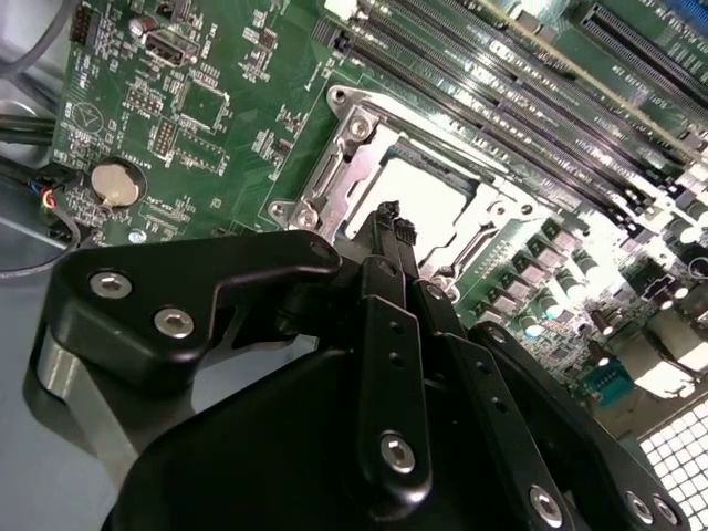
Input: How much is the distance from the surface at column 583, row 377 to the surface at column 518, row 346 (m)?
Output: 0.163 m
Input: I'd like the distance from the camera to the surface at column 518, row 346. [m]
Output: 0.117 m
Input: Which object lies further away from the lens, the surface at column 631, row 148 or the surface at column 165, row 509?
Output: the surface at column 631, row 148
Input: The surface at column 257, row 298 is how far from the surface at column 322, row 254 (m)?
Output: 0.021 m
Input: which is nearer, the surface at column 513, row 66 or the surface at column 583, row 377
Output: the surface at column 513, row 66
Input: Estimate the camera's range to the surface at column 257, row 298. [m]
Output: 0.097 m
